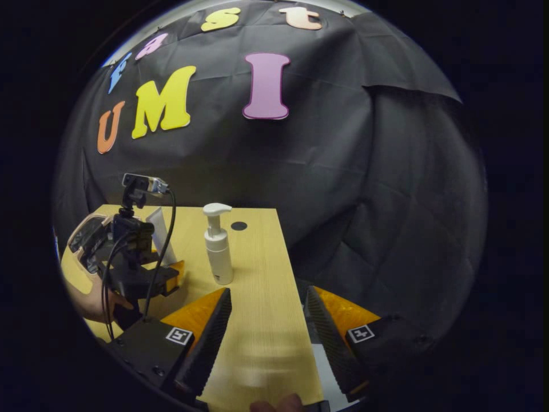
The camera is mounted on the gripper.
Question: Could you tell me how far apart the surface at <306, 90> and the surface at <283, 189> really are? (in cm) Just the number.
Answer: 48.3

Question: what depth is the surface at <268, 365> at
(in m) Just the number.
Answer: 0.201

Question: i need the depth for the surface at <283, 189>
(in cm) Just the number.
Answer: 77.4

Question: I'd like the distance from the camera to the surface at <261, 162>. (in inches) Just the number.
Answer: 28.3

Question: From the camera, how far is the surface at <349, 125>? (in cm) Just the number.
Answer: 67.3

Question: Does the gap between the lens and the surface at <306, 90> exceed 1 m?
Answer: No

